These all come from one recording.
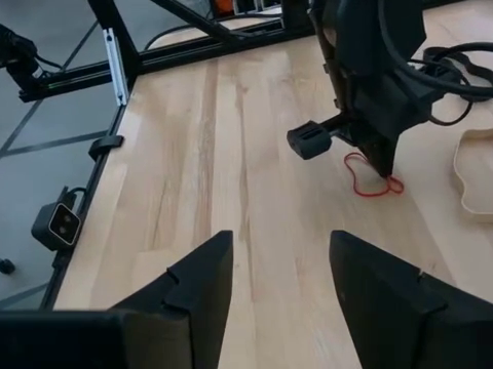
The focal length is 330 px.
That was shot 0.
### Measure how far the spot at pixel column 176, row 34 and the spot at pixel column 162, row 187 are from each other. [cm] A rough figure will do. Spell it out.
Forty-eight centimetres

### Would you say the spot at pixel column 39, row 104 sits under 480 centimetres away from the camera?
Yes

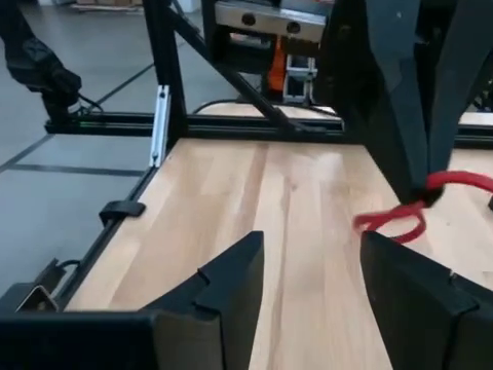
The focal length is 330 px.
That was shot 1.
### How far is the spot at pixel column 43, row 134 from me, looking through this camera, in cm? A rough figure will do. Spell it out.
Two hundred fifty-nine centimetres

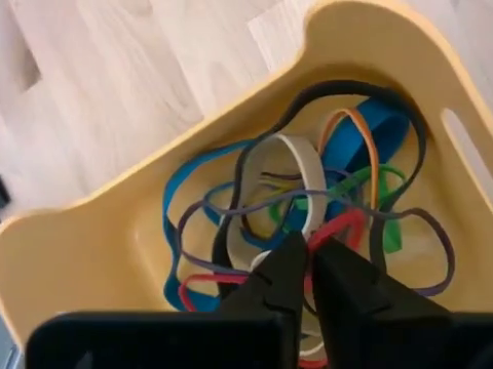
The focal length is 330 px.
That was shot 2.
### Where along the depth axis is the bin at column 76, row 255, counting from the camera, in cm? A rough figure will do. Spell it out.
Eighteen centimetres

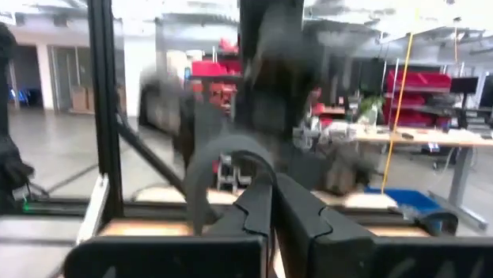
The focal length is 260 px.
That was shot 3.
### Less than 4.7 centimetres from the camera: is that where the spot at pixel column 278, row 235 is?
No

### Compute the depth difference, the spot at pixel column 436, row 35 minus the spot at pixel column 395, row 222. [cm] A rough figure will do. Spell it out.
Three hundred thirty-nine centimetres

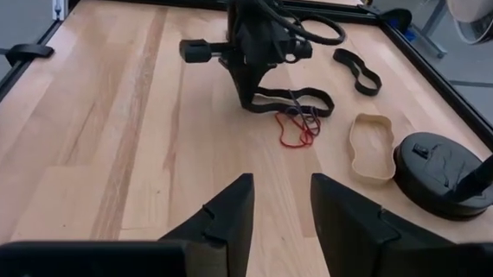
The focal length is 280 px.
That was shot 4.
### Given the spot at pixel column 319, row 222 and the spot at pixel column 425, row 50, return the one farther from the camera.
The spot at pixel column 425, row 50

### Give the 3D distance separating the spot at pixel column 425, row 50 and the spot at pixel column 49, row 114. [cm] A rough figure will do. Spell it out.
Three hundred nine centimetres

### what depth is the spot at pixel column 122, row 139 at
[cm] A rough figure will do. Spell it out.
Thirty-five centimetres

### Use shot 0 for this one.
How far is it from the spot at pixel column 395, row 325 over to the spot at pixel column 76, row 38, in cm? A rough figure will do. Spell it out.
Three hundred eighty centimetres

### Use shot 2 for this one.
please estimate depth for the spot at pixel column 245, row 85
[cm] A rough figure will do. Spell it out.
Nineteen centimetres

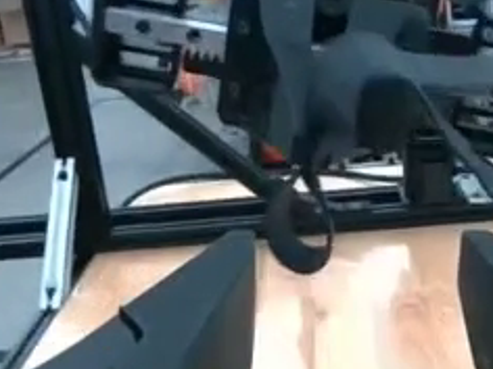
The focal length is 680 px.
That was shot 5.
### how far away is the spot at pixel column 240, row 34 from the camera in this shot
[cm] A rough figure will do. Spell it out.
Twenty-four centimetres

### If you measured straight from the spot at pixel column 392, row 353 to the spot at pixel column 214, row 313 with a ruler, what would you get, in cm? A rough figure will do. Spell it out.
Forty-four centimetres

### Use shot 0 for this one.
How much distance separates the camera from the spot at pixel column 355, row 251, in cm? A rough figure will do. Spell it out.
Nine centimetres

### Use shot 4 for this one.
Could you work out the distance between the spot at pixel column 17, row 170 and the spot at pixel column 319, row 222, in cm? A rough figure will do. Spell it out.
Thirty-five centimetres

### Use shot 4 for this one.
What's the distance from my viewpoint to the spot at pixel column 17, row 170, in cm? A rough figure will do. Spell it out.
Thirty-one centimetres

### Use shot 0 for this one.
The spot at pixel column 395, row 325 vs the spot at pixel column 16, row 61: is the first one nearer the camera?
Yes

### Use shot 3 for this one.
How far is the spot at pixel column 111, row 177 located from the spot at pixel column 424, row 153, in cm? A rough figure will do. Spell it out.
Four hundred seventy-three centimetres

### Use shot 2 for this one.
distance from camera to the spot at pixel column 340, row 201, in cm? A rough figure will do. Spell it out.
Fourteen centimetres

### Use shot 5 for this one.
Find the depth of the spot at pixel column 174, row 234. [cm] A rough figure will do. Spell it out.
Seventy-one centimetres

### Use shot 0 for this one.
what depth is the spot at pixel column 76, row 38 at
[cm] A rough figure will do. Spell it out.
Three hundred seventeen centimetres

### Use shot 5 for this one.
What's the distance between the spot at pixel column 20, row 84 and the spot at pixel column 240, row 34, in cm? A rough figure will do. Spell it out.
Five hundred thirty-three centimetres

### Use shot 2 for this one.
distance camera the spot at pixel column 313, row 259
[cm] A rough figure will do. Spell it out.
Ten centimetres

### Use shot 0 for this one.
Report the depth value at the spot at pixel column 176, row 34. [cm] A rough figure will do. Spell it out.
Seventy-eight centimetres

